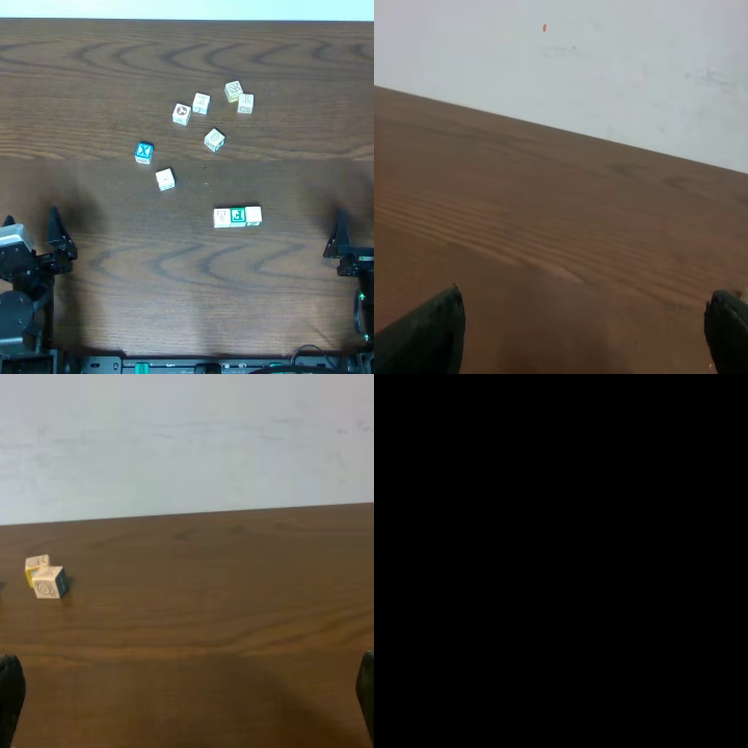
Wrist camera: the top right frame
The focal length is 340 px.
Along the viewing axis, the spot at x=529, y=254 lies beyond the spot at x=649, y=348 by 3.0 in.
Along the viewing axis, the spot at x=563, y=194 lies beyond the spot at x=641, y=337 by 6.6 in.
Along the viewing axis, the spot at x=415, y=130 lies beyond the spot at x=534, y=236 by 7.1 in.
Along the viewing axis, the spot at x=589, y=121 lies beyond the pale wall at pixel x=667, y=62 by 3.3 in.
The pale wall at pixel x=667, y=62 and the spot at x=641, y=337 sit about 16.4 in from each other.
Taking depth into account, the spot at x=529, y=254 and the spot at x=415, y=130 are 12.8 in apart.
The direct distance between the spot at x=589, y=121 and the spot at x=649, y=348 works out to 16.4 in.
